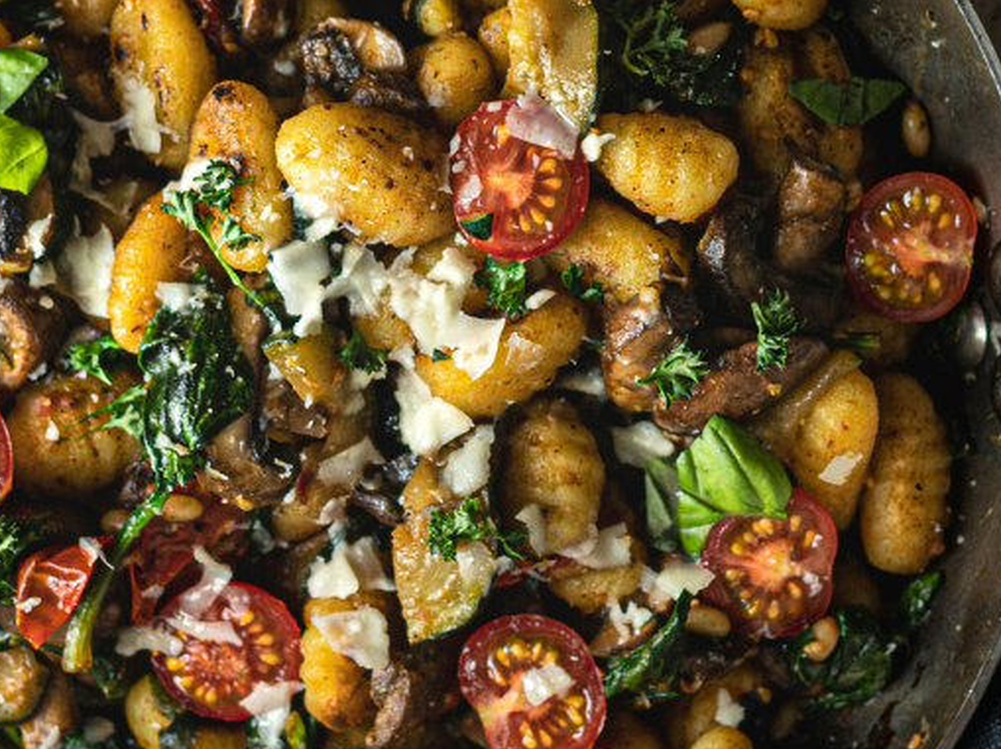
(1) In three-dimensional space, how far apart are the halved cherry tomato at (518, 177) and the surface at (941, 400)?
Solution: roughly 3.8 inches
(2) Tell me how far into the scene the sliced mushroom at (738, 384) sits, measured from the camera.
Solution: roughly 11.6 inches
(3) Looking at this photo, what's the depth of the halved cherry tomato at (518, 177)?
Solution: roughly 11.2 inches
(4) What depth does the camera see the surface at (329, 276) at?
Solution: roughly 11.4 inches
(5) What depth does the camera see the surface at (0, 87) at?
Solution: roughly 11.5 inches
(6) Tell me the distance from the camera to the surface at (941, 400).
Solution: roughly 12.5 inches
(7) I want to know how far the surface at (915, 130) is from the camera.
Solution: roughly 12.4 inches
